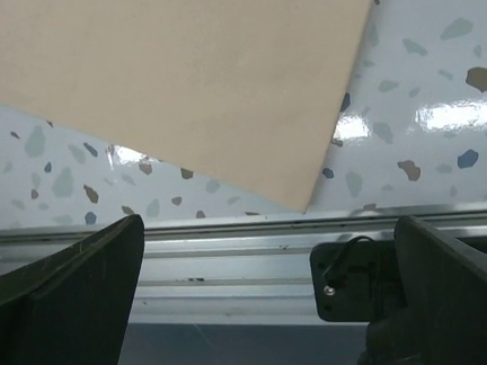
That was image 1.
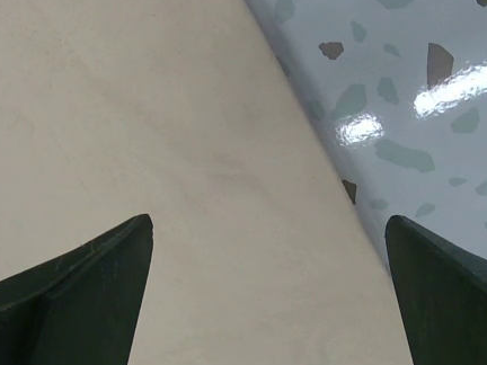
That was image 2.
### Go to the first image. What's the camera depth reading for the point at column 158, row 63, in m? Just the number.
0.355

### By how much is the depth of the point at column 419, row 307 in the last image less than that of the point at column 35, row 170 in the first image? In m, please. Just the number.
0.312

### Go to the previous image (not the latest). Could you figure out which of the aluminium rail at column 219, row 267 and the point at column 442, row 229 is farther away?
aluminium rail at column 219, row 267

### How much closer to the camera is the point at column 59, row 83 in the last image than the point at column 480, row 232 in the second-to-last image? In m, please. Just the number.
0.081

